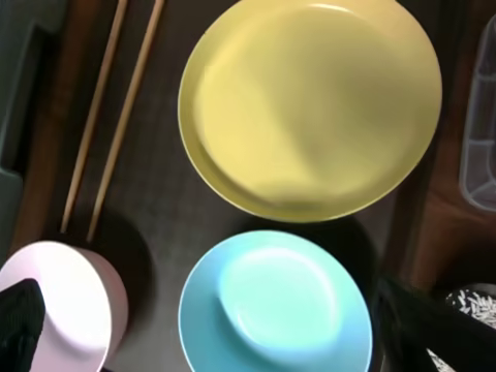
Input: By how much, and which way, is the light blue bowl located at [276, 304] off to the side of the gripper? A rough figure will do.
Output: Right: 2 inches.
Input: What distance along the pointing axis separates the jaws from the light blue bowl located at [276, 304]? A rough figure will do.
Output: Approximately 5 inches.
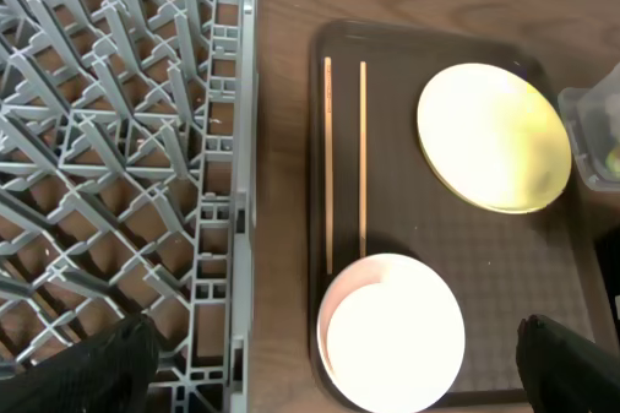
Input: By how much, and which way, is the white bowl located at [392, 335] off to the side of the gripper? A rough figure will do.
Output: Right: 2 inches.
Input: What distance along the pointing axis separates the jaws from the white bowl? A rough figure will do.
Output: Approximately 7 inches.
